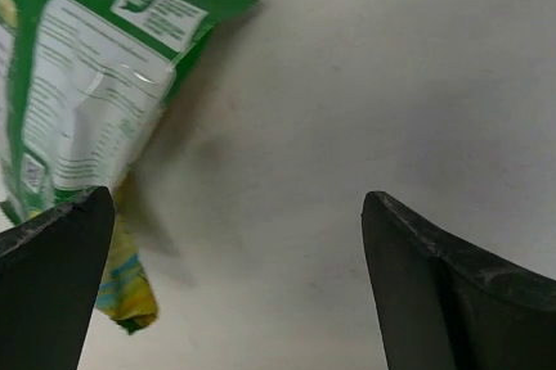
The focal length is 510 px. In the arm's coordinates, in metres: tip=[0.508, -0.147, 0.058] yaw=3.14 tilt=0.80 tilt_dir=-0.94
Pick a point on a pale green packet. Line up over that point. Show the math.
Pale green packet: pixel (101, 12)
Spot straight below the gripper: (291, 169)
Error right in the picture ≈ -0.049 m
Error up in the picture ≈ 0.054 m
Picture right, in the arm's axes = (cos(yaw), sin(yaw)) = (cos(3.14), sin(3.14)) = (-1.000, 0.002)
Picture up, in the arm's axes = (-sin(yaw), cos(yaw)) = (-0.002, -1.000)
Move = error right × picture right + error up × picture up = -0.049 × (-1.000, 0.002) + 0.054 × (-0.002, -1.000) = (0.049, -0.054) m
New position = tip + move = (0.508, -0.147) + (0.049, -0.054) = (0.557, -0.201) m
Distance to move = √(0.049² + (-0.054)²) = 0.073 m
Lined up before moving (within 0.02 m)? 0.073 ≥ 0.02, so no
